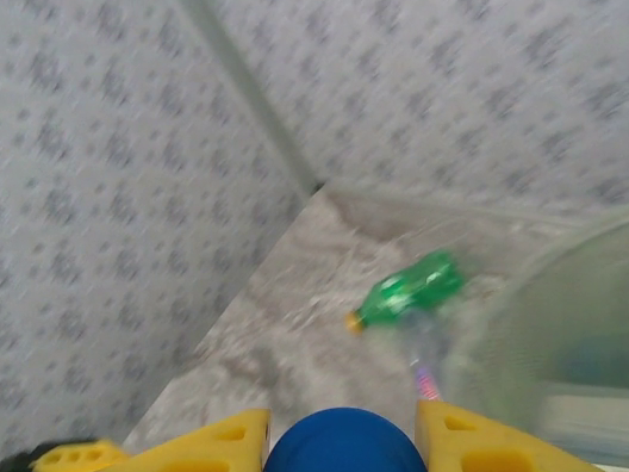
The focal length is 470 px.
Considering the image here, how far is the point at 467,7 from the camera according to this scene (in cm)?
49.3

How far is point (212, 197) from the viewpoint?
0.821 meters

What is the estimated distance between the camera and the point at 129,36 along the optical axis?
0.682 metres

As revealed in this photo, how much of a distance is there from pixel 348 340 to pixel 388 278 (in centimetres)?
10.9

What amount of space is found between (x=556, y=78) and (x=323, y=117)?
0.384 m

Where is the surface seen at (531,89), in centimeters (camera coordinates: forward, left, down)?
(52.0, -24.6, -16.5)

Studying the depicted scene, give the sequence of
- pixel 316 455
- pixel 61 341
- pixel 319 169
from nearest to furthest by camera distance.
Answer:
1. pixel 316 455
2. pixel 61 341
3. pixel 319 169

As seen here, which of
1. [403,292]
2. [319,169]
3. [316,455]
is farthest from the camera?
[319,169]

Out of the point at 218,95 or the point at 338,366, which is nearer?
the point at 338,366

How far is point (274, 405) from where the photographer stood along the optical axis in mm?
621

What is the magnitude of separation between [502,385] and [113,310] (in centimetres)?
63.5

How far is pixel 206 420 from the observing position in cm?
66.0

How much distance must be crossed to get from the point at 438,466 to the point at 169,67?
0.765 metres

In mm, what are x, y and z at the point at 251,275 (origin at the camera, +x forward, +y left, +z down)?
(835, 111, 72)

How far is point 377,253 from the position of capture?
28.42 inches

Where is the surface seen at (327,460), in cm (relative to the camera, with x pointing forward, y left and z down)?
(7.4, -0.2, 3.7)

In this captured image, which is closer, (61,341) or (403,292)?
(403,292)

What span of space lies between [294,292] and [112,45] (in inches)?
17.46

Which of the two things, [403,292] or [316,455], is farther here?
[403,292]

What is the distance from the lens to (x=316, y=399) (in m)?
0.596

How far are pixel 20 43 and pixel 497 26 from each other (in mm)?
565

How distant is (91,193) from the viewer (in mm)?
680

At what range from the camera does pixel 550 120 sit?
534 mm
